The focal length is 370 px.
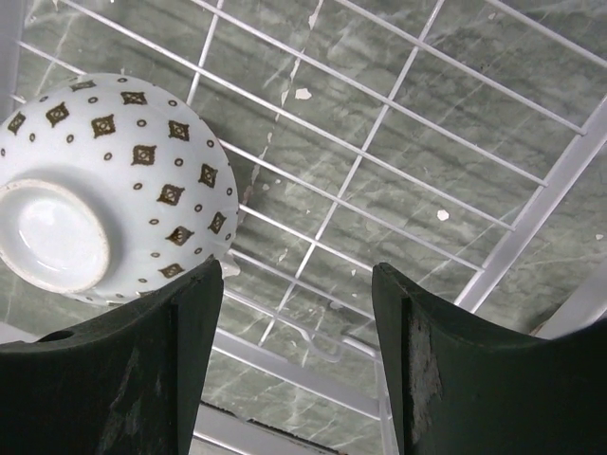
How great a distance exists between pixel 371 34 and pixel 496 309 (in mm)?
194

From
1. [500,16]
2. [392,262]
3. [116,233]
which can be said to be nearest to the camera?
[116,233]

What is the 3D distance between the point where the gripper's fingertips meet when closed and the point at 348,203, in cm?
9.3

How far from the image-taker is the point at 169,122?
0.16 m

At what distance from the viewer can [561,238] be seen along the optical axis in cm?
23.2

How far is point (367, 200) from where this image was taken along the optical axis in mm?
232

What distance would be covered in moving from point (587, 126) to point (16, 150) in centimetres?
27.5

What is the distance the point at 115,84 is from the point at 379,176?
146 mm

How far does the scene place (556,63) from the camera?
196 millimetres

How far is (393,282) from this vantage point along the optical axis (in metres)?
0.12

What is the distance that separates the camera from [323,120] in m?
0.22

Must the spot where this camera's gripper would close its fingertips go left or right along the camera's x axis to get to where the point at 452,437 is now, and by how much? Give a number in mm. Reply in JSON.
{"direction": "right", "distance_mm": 31}

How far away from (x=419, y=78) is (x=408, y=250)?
105mm

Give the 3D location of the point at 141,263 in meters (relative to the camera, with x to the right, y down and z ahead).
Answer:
(-0.071, 0.016, 0.156)

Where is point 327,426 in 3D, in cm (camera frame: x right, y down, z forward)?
(1.4, 16.7, 30.7)

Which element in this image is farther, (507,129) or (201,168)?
(507,129)

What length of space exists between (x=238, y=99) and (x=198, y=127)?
0.06 metres

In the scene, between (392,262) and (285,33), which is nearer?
(285,33)

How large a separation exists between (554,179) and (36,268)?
26.8 centimetres

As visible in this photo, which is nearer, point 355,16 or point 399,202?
point 355,16

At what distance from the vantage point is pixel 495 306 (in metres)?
0.25

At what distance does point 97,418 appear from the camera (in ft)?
0.21

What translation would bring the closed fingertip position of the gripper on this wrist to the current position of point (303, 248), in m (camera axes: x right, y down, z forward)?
(-0.002, -0.001, 0.099)

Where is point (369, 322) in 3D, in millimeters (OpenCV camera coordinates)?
(42, 70, 266)

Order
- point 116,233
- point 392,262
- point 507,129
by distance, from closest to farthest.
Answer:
point 116,233
point 507,129
point 392,262

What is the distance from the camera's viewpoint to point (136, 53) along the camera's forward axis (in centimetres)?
21.0

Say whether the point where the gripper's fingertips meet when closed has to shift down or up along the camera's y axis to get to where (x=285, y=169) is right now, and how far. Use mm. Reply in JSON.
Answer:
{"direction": "up", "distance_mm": 51}
